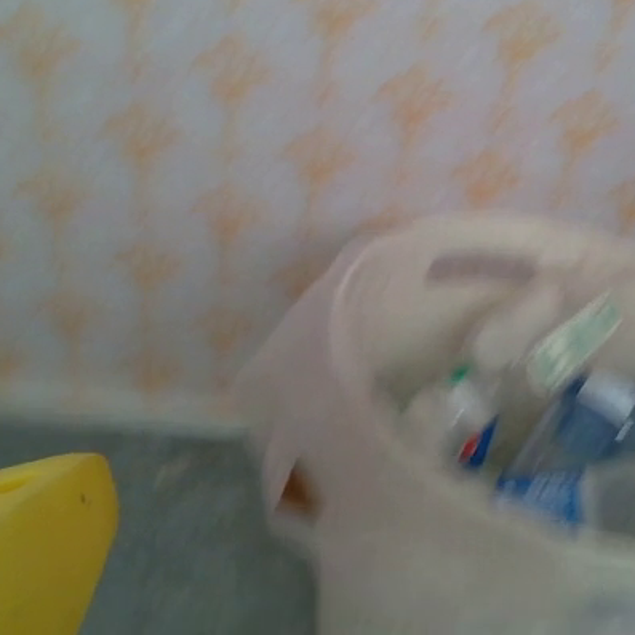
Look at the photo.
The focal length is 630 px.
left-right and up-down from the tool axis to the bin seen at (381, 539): 1.2 cm left, 14.3 cm down
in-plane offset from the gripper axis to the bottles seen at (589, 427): 10.6 cm right, 18.6 cm down
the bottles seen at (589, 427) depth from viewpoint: 37.6 cm
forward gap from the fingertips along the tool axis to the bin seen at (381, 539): 10.8 cm
